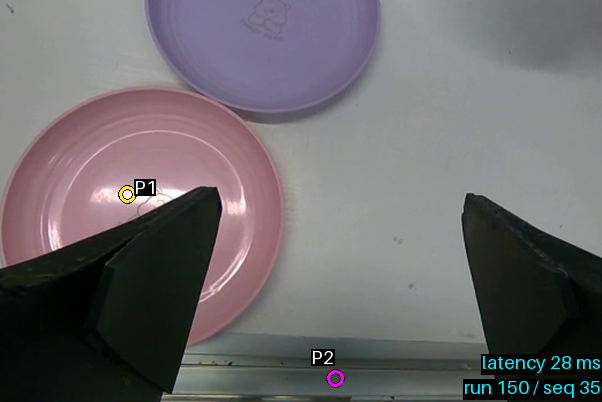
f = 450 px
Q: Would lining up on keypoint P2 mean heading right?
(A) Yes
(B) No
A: (B) No
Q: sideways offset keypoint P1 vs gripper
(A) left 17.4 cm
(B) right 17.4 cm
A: (A) left 17.4 cm
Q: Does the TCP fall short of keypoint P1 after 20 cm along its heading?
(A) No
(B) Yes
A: (A) No
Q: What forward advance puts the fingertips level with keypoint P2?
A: 0.9 cm.
